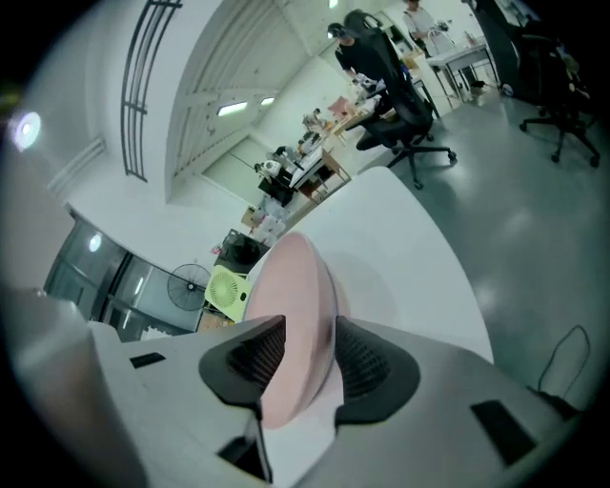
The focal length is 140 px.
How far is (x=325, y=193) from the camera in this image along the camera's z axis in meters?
2.668

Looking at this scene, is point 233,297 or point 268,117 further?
point 268,117

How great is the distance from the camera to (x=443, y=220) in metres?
0.806

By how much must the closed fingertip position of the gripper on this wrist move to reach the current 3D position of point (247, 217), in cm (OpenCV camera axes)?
(-184.6, -98.0, 398.5)

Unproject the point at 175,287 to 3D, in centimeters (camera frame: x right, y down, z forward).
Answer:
(-275.8, 79.9, 231.6)

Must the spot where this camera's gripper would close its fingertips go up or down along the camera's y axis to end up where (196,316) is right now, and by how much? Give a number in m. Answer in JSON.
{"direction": "down", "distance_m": 1.442}

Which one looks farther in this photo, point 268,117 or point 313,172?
point 268,117

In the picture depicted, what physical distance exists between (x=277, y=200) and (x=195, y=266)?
3.507m

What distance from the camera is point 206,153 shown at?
12.324 ft

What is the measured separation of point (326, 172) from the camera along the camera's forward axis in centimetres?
216.1

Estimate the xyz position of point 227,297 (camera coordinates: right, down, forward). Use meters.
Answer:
(-0.273, 0.164, 0.433)

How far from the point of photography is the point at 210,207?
132.67 inches

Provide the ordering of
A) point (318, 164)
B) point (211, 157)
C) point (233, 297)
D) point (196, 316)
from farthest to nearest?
point (211, 157) > point (196, 316) > point (318, 164) > point (233, 297)

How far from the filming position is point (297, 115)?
5311mm

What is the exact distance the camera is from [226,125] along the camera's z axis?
11.999 feet

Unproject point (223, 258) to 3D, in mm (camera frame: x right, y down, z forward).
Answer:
(-1575, 184, 2433)

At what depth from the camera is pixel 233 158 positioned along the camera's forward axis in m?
4.678

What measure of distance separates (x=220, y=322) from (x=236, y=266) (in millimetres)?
1059

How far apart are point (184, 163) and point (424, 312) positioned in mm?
5048

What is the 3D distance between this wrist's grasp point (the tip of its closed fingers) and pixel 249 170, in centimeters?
626.9

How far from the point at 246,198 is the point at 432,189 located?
478.3cm

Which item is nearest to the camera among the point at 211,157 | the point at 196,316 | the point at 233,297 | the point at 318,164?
the point at 233,297

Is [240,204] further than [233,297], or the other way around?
[240,204]

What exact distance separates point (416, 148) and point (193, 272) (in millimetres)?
4009

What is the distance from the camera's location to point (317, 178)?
2239 millimetres

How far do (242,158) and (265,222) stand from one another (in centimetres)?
388.2
